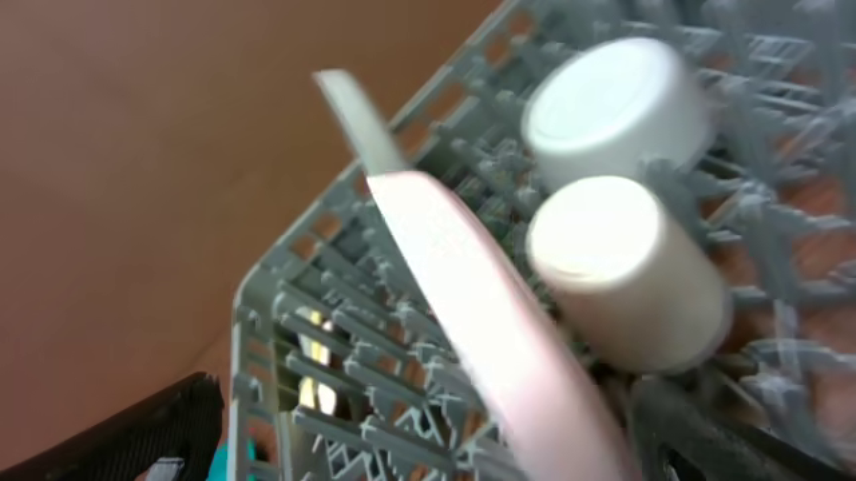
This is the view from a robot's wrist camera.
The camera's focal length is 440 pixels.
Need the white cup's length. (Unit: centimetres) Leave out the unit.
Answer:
10.2
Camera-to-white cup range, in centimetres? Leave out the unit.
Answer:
16.5
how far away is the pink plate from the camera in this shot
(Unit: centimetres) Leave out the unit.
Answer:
17.4
